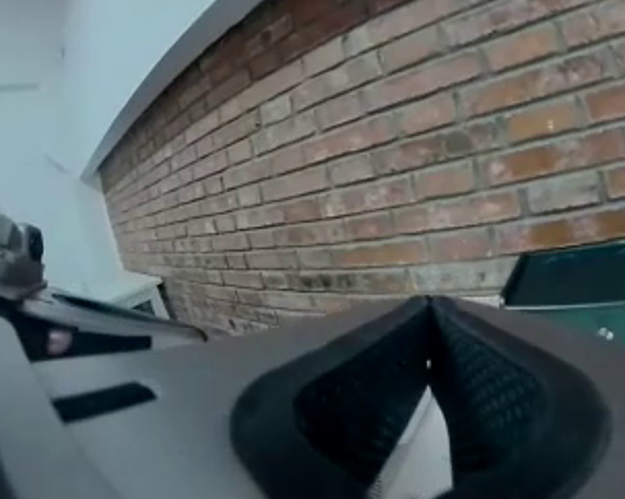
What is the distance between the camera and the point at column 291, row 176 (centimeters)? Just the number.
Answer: 72.6
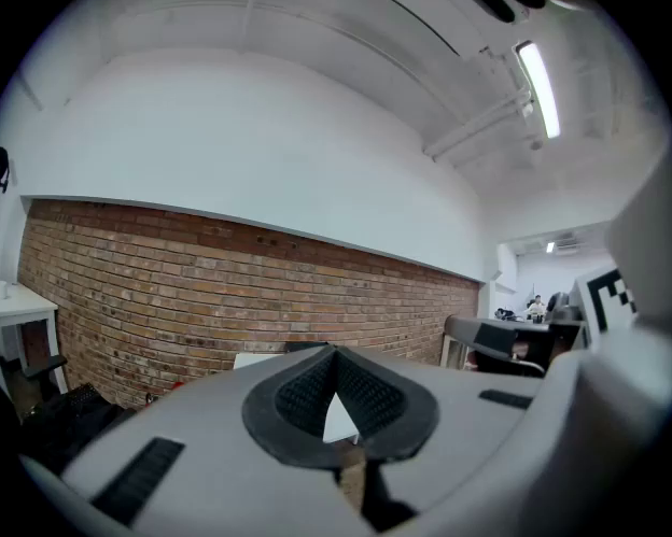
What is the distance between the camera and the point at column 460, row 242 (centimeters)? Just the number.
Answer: 171.6
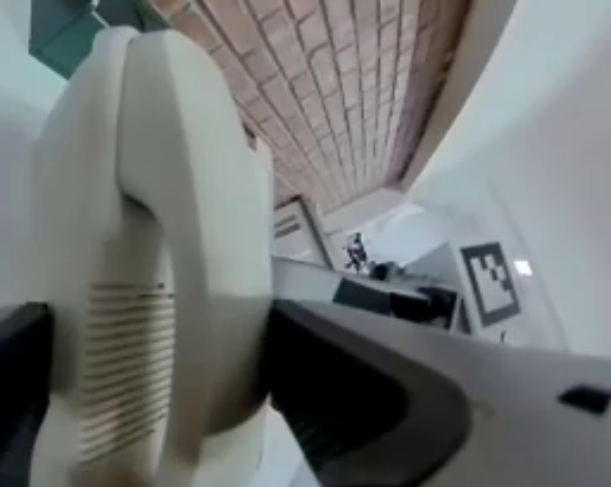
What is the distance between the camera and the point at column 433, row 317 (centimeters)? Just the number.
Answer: 23.6
